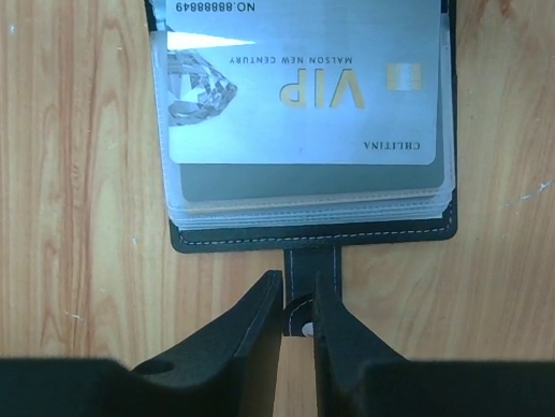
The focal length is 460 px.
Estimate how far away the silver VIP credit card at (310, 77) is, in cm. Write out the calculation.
True span: about 8.9 cm
Edges: (156, 77), (437, 77)
Span in the image = 437 - 156 = 281 px
Depth = focal length * true span / span in the image = 460 * 8.9 / 281 = 14.6 cm
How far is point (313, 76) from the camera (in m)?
0.15
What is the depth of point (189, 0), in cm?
14.5
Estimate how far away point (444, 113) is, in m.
0.15
